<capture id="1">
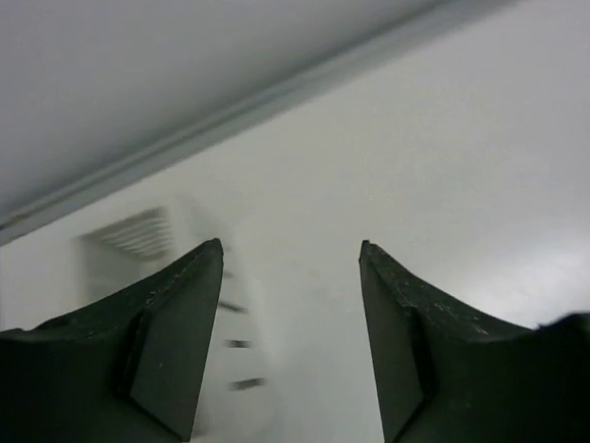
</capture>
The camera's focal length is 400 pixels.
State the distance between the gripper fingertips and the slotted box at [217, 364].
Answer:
15.9 cm
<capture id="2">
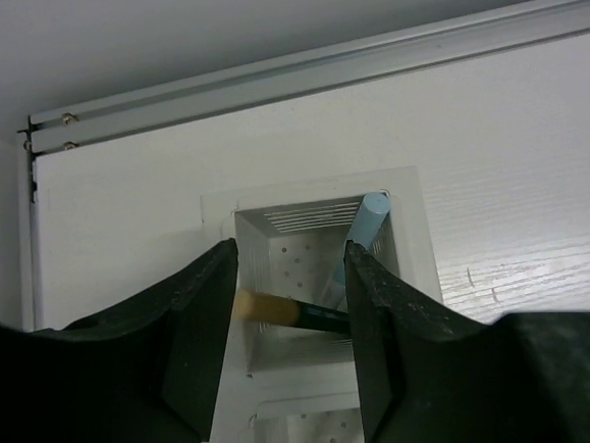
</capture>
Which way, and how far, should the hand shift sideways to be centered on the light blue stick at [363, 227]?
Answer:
right 3.3 cm
